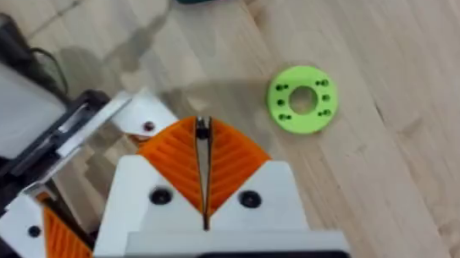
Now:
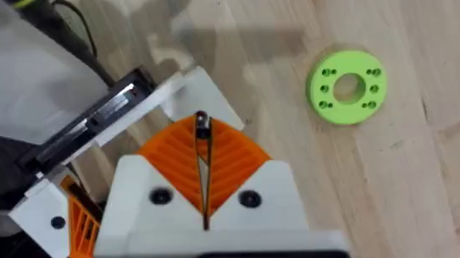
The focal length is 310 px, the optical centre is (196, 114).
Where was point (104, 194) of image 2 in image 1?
[93, 224]
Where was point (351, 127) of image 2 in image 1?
[314, 136]
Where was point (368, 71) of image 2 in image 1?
[316, 82]
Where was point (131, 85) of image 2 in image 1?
[86, 103]
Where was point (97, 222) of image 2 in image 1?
[68, 231]
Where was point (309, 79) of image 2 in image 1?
[266, 95]
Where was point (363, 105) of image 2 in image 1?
[319, 113]
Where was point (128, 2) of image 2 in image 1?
[102, 48]
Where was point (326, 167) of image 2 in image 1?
[298, 178]
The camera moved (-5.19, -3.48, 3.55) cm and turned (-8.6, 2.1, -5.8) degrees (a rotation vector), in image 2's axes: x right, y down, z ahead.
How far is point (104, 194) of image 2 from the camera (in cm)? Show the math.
In image 1: (93, 224)
Lens distortion: small
Without the rotation = (93, 224) rotated by (8.6, -2.1, 5.8) degrees = (76, 164)
Shift in y = 164 - 194 = -30 px
Pixels from centre = 164 - 114 = 50 px
Depth = (focal length * move down - pixels from centre * move ahead) / shift = (310 * (-3.48) - 50 * 3.55) / (-30) = (-1078.8 - 177.5) / (-30) = -1256.3 / (-30) = 41.9 cm
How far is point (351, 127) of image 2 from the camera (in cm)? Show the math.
In image 1: (314, 136)
Lens distortion: small
Without the rotation = (314, 136) rotated by (8.6, -2.1, 5.8) degrees = (300, 101)
Shift in x = 300 - 351 = -51 px
Pixels from centre = 300 - 196 = 104 px
Depth = (focal length * move right - pixels from centre * move ahead) / shift = (310 * (-5.19) - 104 * 3.55) / (-51) = (-1608.9 - 369.2) / (-51) = -1978.1 / (-51) = 38.8 cm
